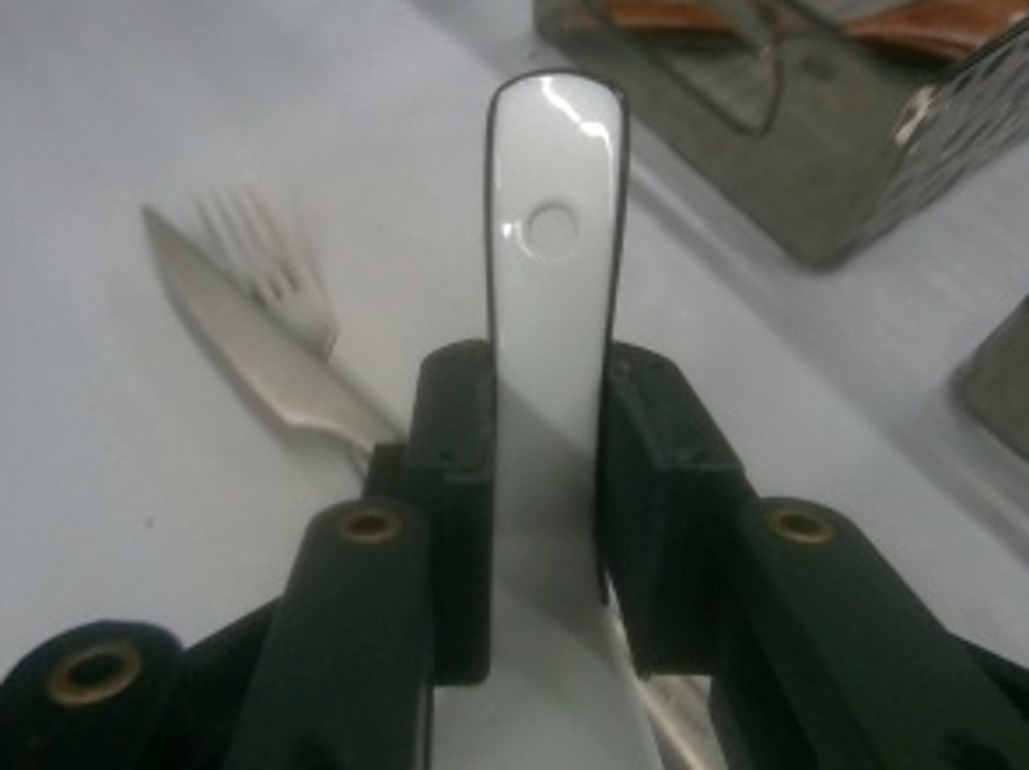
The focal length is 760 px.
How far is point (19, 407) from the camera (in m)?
0.233
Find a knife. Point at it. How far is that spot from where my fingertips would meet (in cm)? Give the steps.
Where the fingertips would meet: pixel (535, 395), depth ≈ 11.2 cm
Knife: pixel (299, 386), depth ≈ 21.4 cm
Forward = object depth - fingertip depth = 21.4 - 11.2 = 10.2 cm
Right of the fingertips ≈ -5.8 cm
Down from the fingertips ≈ 0.4 cm
Straight-line distance = √(forward² + right² + down²) = √(10.2² + (-5.8)² + 0.4²) = 11.7 cm
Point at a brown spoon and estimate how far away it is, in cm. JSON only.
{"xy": [943, 26], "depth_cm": 26.0}
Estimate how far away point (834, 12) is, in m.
0.285
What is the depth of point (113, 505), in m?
0.215
